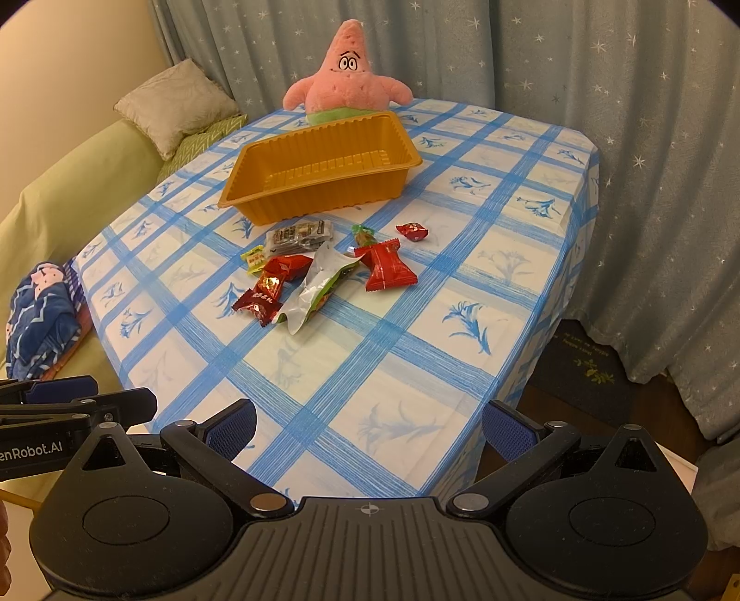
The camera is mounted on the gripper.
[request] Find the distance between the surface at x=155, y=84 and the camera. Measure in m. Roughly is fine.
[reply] 1.02m.
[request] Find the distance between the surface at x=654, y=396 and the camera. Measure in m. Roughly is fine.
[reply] 0.90m.
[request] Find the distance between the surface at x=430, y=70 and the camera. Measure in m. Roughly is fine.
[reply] 0.76m.
